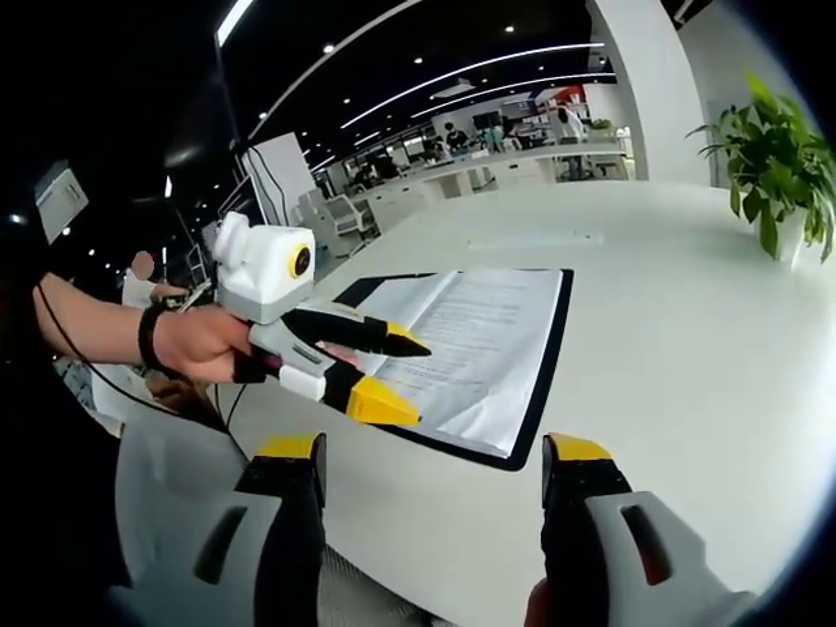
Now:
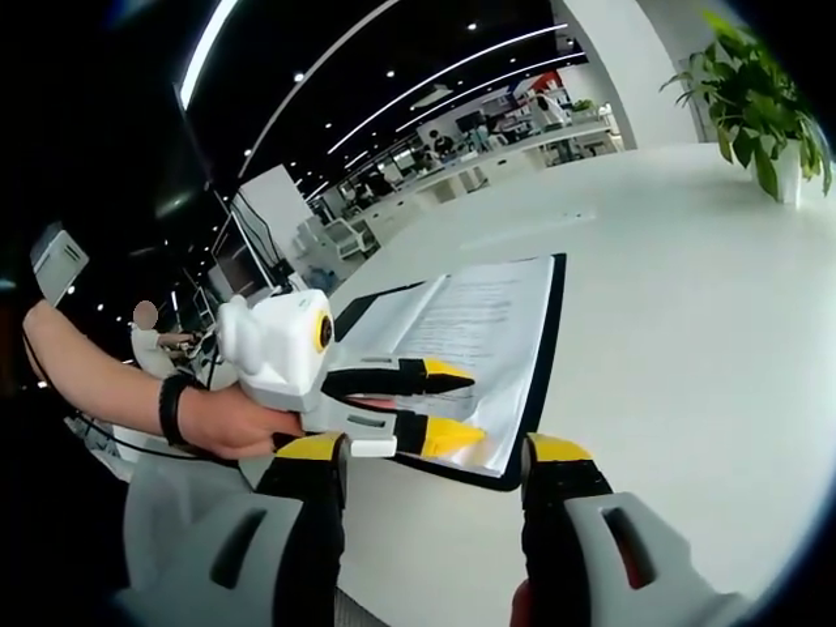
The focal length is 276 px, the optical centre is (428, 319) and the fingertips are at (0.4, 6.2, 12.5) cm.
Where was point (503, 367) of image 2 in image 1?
[511, 363]
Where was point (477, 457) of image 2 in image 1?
[484, 439]
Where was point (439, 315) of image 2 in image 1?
[451, 308]
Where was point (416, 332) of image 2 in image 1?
[428, 320]
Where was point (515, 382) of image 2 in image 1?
[522, 378]
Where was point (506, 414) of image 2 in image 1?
[513, 405]
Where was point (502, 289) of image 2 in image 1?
[511, 293]
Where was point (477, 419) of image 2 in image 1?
[486, 405]
